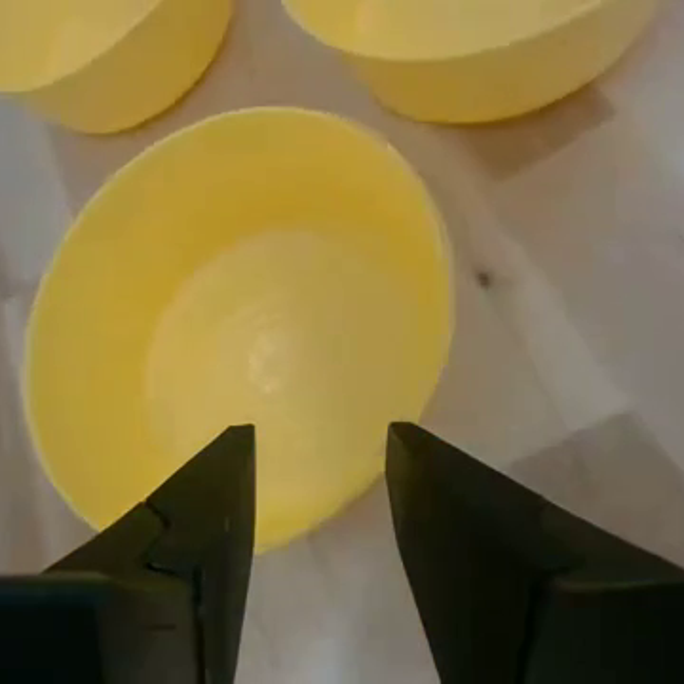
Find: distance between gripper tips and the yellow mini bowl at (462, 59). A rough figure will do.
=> 4 in
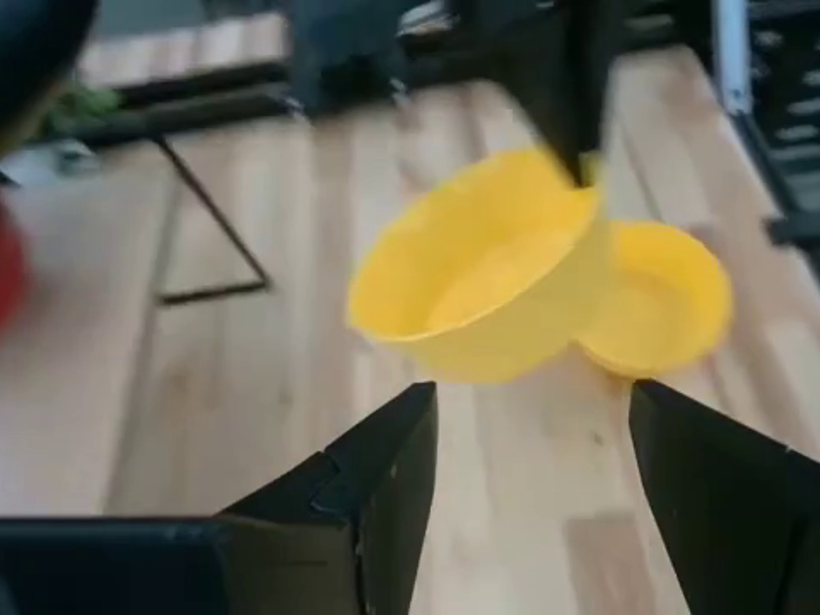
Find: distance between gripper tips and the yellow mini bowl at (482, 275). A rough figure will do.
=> 7 in
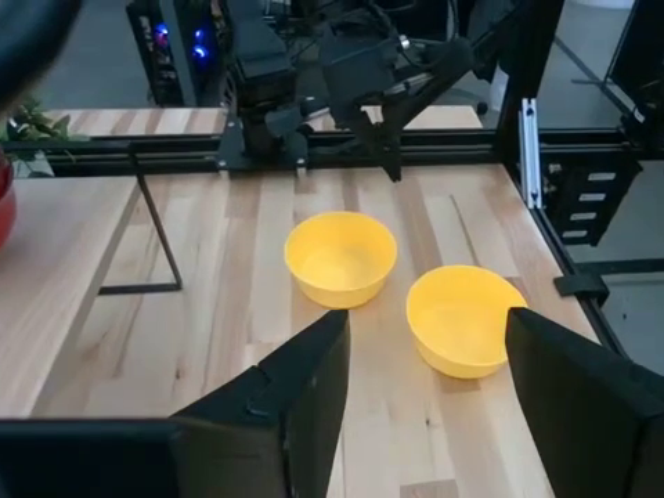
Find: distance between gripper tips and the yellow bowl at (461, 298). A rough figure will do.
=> 15 in
